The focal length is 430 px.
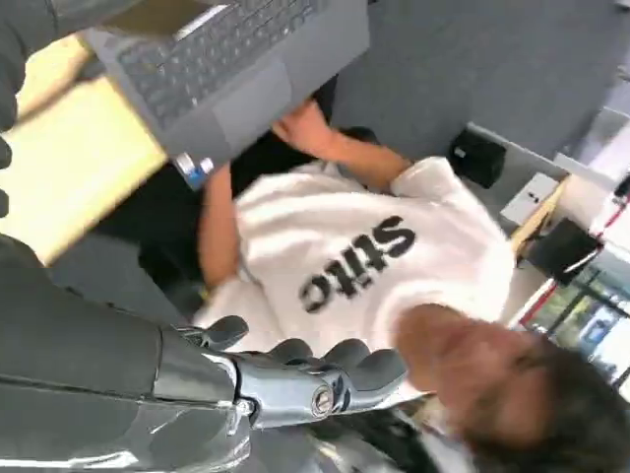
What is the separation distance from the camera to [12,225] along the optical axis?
448 mm

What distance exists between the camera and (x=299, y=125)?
0.700m

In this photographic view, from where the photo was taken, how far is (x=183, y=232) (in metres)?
0.814

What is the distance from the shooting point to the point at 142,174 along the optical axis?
53.5 centimetres

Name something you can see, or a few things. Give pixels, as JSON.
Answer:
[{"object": "open grey laptop", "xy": [223, 60]}]

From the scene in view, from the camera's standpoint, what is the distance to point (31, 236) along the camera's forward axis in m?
0.471

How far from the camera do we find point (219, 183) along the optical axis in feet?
2.310

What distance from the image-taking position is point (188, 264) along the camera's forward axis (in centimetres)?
85.2
